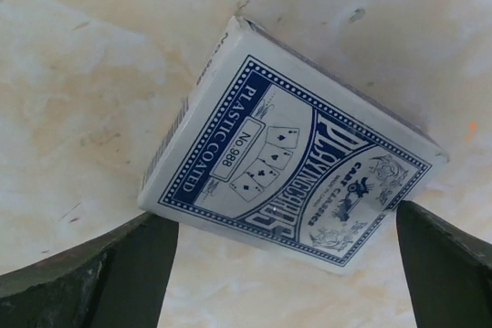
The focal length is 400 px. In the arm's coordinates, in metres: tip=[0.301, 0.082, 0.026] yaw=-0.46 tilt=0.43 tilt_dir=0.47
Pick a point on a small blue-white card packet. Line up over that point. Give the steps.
Small blue-white card packet: pixel (287, 164)
Spot straight below the gripper: (286, 207)
Offset right in the picture ~ -0.003 m
Offset up in the picture ~ 0.026 m
Picture right, in the arm's axes = (cos(yaw), sin(yaw)) = (cos(-0.46), sin(-0.46)) = (0.896, -0.444)
Picture up, in the arm's axes = (-sin(yaw), cos(yaw)) = (0.444, 0.896)
Move = offset right * picture right + offset up * picture up = -0.003 * (0.896, -0.444) + 0.026 * (0.444, 0.896) = (0.009, 0.025) m
Goal = tip + move = (0.301, 0.082) + (0.009, 0.025) = (0.310, 0.107) m
Distance to move = sqrt(0.009**2 + 0.025**2) = 0.027 m
Lined up to begin with (within 0.02 m)? 0.027 >= 0.02, so no
